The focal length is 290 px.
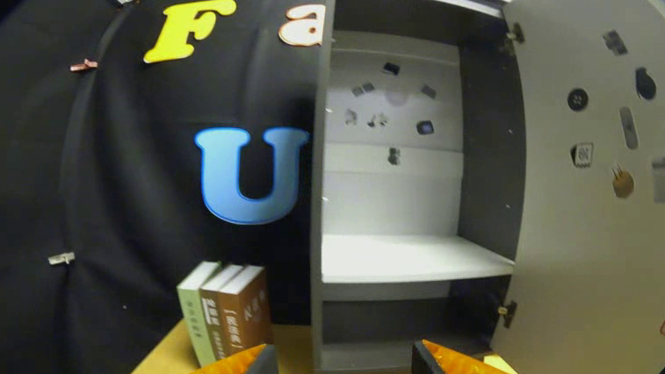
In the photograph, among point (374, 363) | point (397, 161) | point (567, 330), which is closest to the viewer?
point (567, 330)

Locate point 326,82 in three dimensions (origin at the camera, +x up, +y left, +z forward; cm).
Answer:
(16.4, 0.9, 36.3)

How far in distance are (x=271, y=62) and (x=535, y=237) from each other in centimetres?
81.3

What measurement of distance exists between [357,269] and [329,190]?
0.297 meters

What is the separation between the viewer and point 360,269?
40.2cm

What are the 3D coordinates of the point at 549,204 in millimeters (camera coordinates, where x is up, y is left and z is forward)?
(-21, -330, 334)

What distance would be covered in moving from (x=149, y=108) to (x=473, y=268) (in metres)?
0.920

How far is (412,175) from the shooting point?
67.2 cm

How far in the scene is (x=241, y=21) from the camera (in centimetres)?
71.8

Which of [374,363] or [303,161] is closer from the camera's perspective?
[374,363]

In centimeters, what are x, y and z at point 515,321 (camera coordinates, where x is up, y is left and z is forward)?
(-25.4, -31.5, 35.2)

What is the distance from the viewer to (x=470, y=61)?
60.4cm

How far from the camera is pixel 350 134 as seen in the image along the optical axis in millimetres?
668

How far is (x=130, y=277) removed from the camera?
0.651 metres

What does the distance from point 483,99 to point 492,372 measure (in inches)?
25.37

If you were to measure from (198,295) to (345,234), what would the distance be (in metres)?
0.378

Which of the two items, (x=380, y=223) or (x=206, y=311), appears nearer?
(x=206, y=311)

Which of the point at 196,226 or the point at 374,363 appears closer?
the point at 374,363

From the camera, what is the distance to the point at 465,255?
18.72 inches

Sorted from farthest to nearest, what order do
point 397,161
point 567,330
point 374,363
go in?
1. point 397,161
2. point 374,363
3. point 567,330

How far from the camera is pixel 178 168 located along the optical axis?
70.3 cm

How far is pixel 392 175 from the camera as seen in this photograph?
67.0 centimetres

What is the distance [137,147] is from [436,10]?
85.2 centimetres
